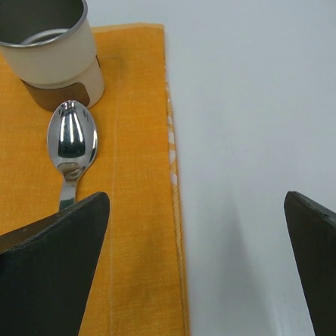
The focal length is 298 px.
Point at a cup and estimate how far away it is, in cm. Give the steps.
Pixel: (46, 44)
Edge pixels: (4, 57), (94, 38)
Size in the image = sqrt((94 - 4)**2 + (57 - 38)**2) = 92 px
True size ~ 6.7 cm
Depth = focal length * true size / size in the image = 298 * 6.7 / 92 = 21.7 cm
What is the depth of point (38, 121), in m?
0.269
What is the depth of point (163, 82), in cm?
29.9
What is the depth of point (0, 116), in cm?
27.1
